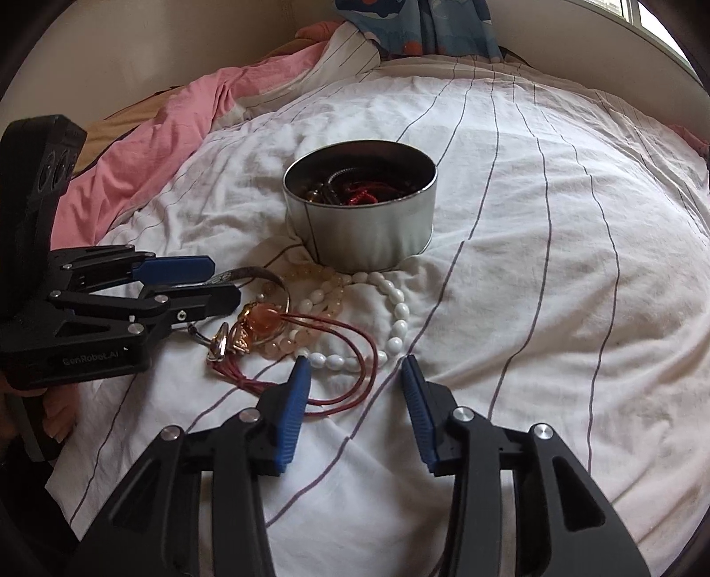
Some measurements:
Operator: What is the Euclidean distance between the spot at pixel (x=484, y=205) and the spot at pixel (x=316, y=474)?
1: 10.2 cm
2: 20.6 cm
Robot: 2
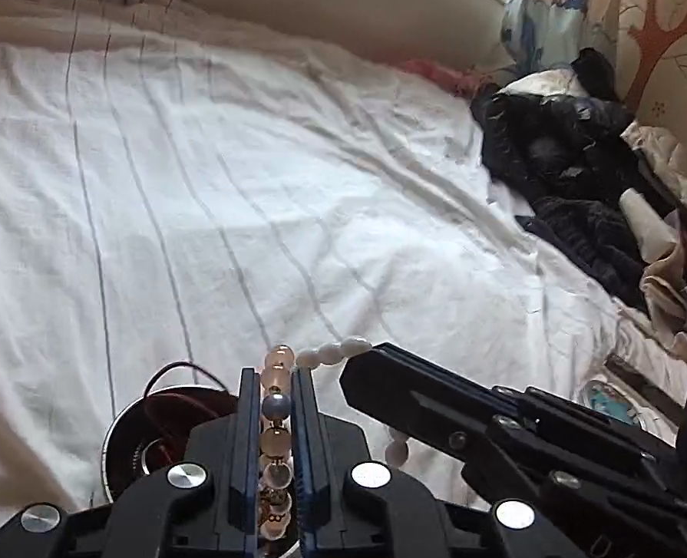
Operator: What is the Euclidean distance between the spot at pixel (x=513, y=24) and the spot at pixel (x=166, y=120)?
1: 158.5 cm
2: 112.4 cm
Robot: 2
